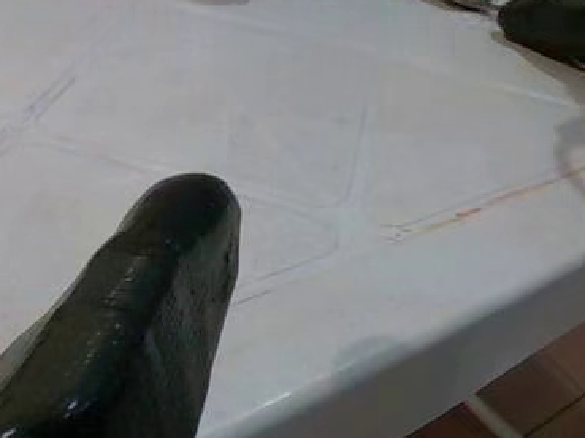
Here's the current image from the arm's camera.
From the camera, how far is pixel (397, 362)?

16.2 cm

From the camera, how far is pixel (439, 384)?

18.0 cm

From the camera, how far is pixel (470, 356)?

18.1 cm

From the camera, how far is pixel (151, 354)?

6.8 cm

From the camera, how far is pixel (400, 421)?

18.0 cm

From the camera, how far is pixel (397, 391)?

16.9 cm

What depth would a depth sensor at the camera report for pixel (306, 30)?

29.7 cm

